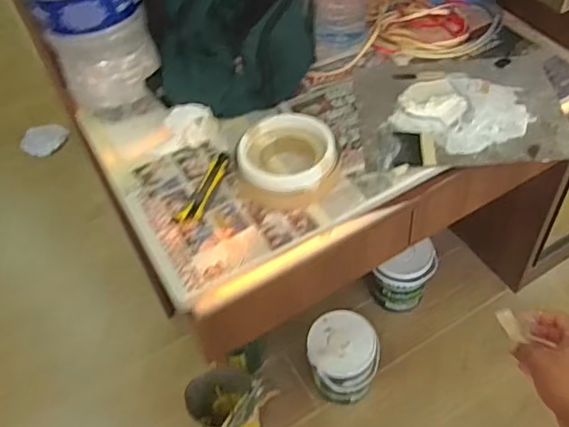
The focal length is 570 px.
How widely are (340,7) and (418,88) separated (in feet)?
0.81

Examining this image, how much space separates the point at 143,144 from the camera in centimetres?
105.4

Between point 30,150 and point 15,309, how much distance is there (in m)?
0.62

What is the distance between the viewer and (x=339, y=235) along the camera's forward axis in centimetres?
94.9

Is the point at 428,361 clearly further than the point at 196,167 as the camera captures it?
Yes

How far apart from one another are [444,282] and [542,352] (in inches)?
44.94

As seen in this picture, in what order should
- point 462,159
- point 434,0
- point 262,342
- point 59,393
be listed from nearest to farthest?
point 462,159
point 434,0
point 262,342
point 59,393

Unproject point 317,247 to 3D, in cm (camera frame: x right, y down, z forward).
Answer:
(5.5, 5.6, 94.1)

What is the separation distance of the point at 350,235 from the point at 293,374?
0.75 metres

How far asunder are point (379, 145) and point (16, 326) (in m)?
1.53

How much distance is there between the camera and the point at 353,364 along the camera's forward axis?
1.43 m

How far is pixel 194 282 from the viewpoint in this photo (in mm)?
859

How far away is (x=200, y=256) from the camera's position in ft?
2.92

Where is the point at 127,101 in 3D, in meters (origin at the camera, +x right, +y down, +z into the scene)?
(-0.300, -0.215, 1.089)

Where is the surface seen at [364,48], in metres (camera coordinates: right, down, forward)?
(0.163, -0.337, 1.151)

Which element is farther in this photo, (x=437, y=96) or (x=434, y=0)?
(x=434, y=0)

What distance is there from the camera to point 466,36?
3.828 ft

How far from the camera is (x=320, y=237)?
0.93m

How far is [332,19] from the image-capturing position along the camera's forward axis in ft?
3.89

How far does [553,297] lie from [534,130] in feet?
2.72

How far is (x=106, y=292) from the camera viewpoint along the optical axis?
2.03 metres

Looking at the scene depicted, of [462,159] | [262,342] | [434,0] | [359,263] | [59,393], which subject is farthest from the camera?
[59,393]
